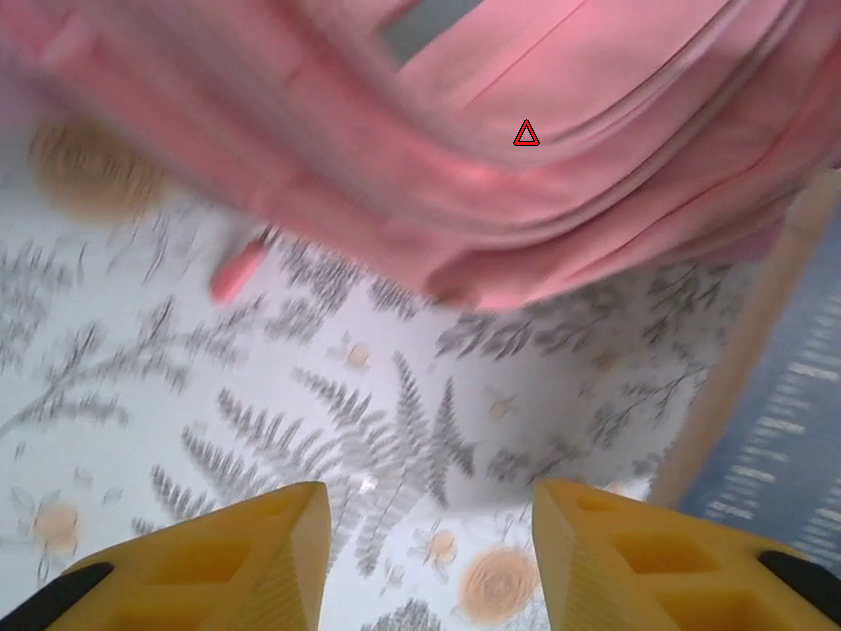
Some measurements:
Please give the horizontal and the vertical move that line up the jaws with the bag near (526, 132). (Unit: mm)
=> right by 27 millimeters; up by 55 millimeters
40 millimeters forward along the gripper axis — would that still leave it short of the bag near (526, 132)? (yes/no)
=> yes
